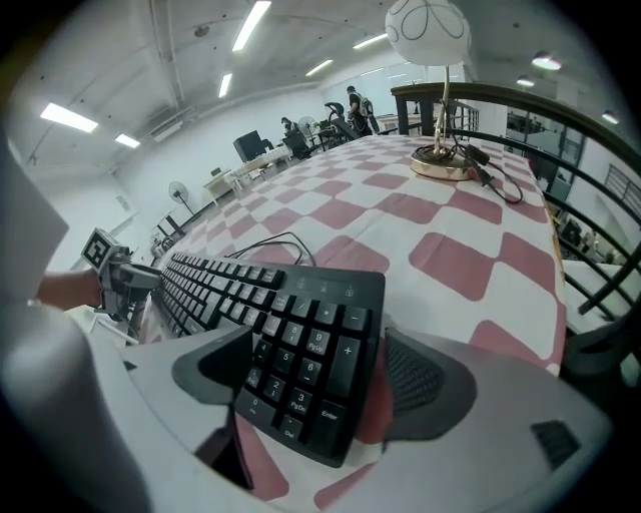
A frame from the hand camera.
pixel of the keyboard = 301,351
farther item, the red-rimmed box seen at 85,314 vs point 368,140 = Not in frame.
point 351,197/point 187,202 farther from lens = Point 187,202.
